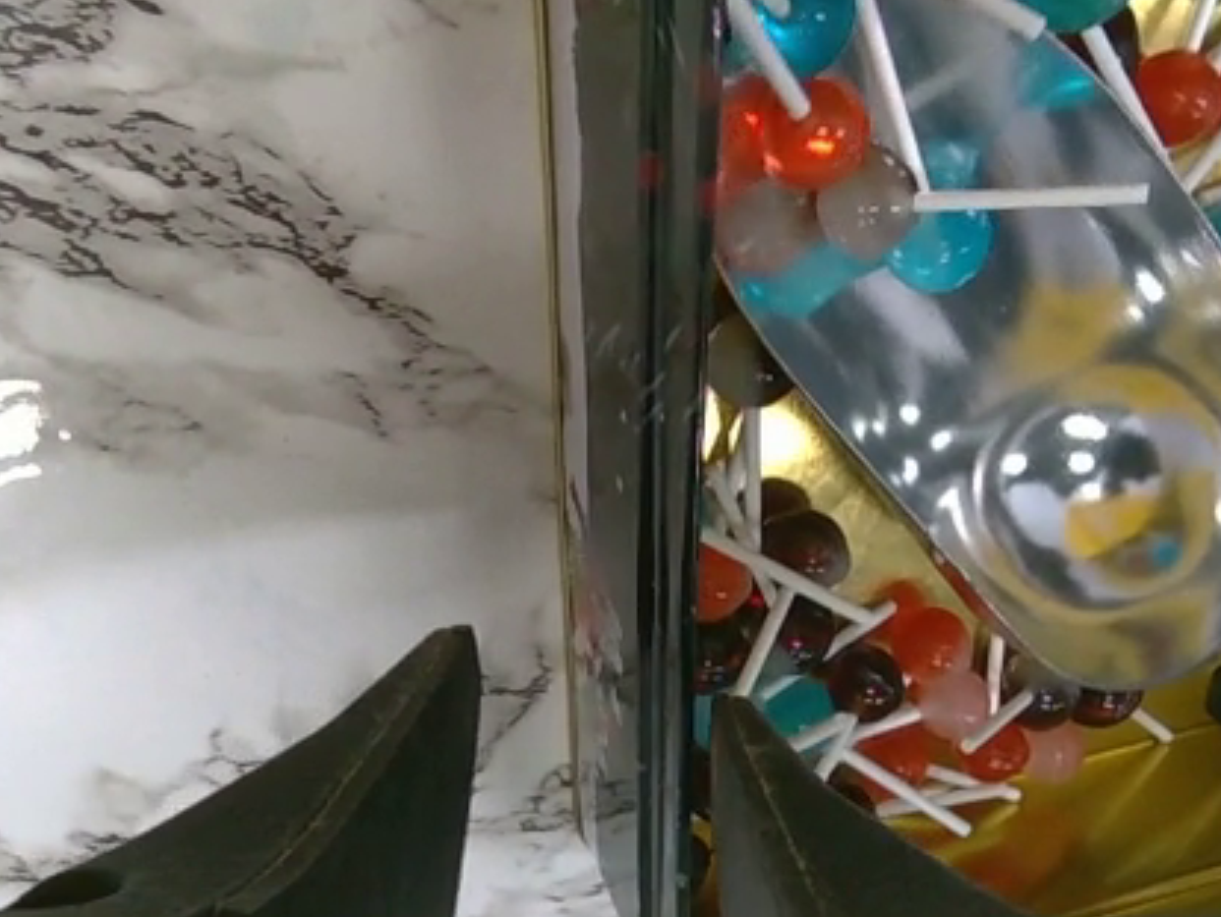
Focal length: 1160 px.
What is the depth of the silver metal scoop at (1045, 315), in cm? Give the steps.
Actual size ≈ 5.4 cm
Opposite edges: (865, 470), (1185, 196)
Size in pixels = √((1185 − 865)² + (470 − 196)²) = 421 px
Distance from the camera = focal length × actual size / size in pixels = 1160 × 5.4 / 421 = 14.9 cm
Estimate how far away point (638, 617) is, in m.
0.140
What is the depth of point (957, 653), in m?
0.197
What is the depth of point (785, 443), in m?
0.182
